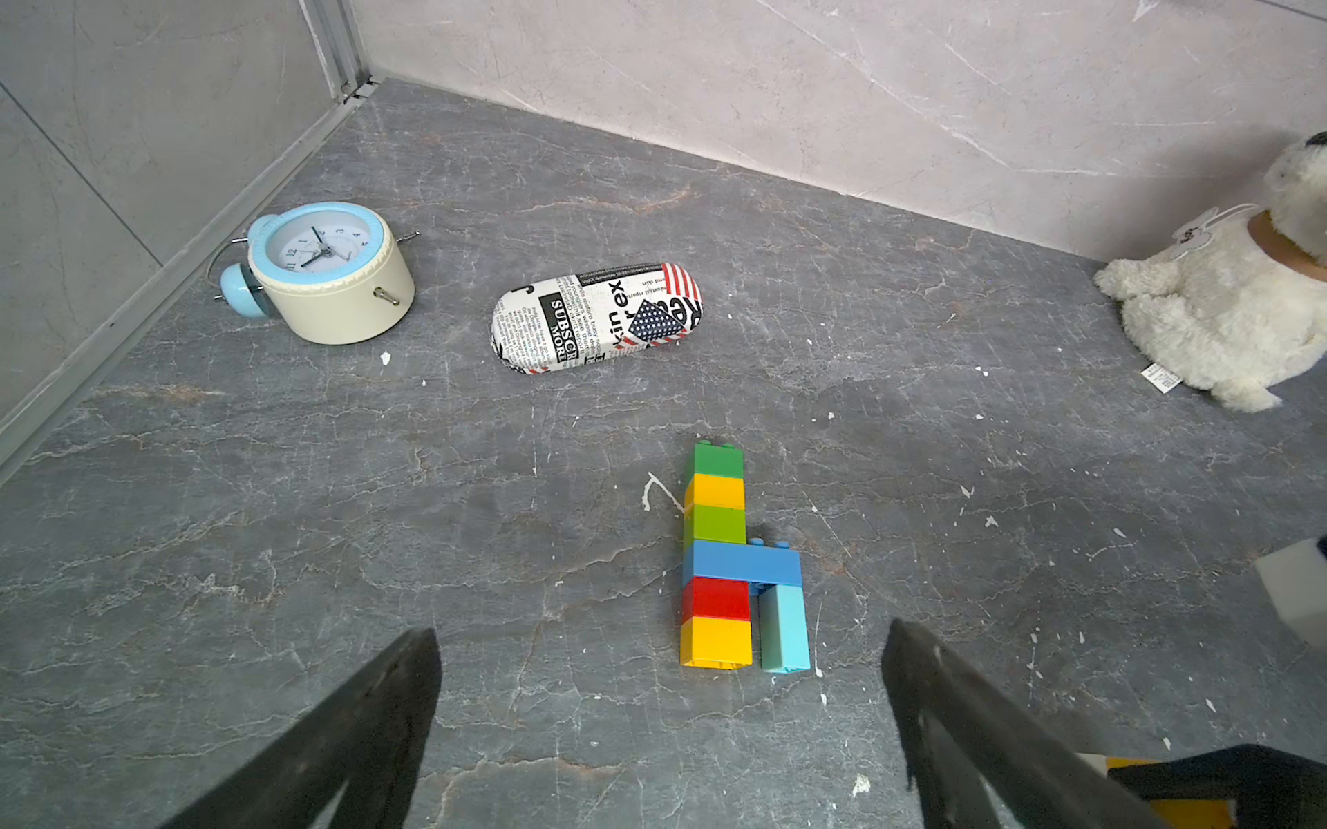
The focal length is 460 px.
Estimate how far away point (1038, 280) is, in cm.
51.6
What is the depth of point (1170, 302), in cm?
45.8
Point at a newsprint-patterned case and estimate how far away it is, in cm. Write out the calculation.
Position in the image: (596, 316)
Edges: (489, 341), (698, 289)
Apparent size = √((698 − 489)² + (341 − 289)²) = 215 px
Real size ≈ 16.0 cm
Depth = focal length × real size / apparent size = 460 × 16.0 / 215 = 34.2 cm
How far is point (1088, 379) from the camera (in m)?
0.443
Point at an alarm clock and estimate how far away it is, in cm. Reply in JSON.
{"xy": [323, 272], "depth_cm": 28.6}
